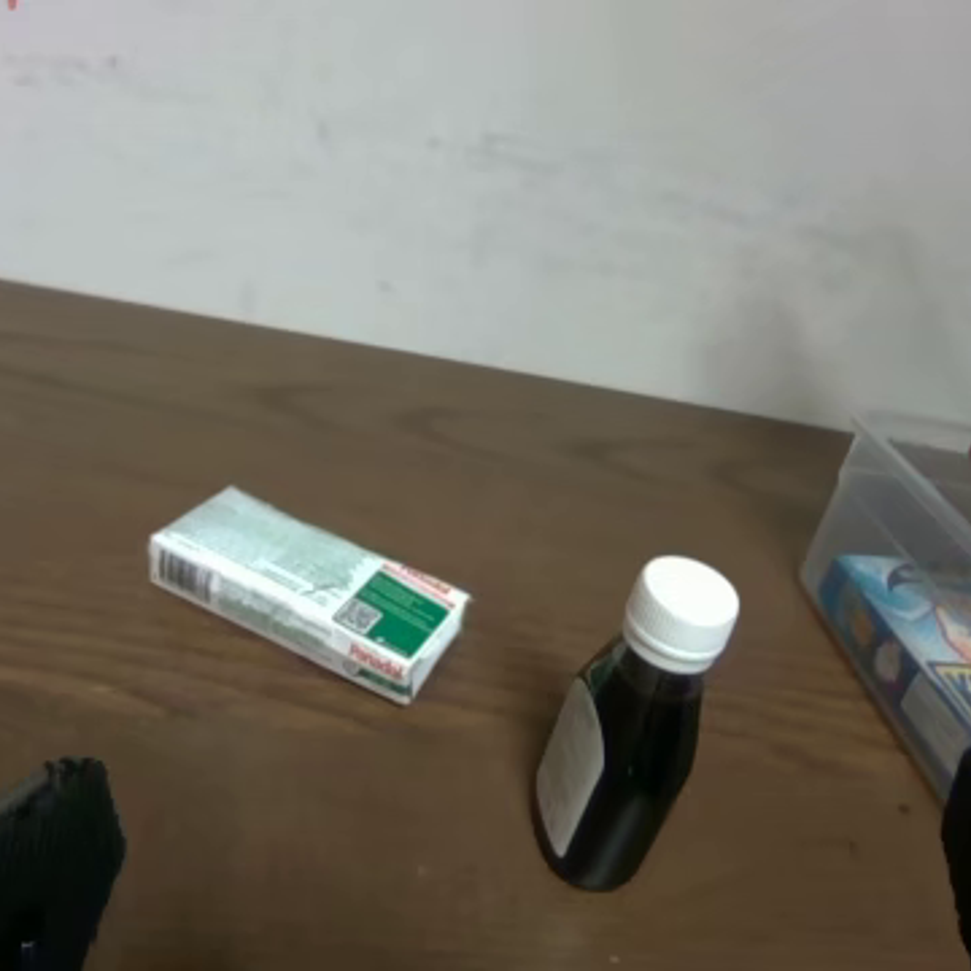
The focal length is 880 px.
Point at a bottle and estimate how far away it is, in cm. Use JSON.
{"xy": [621, 745], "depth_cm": 26.1}
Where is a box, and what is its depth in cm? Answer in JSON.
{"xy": [333, 602], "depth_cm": 33.5}
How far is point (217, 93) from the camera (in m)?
0.512
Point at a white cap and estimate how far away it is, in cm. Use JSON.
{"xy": [681, 610], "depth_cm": 24.3}
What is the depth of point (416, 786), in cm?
30.9
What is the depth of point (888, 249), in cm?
60.6
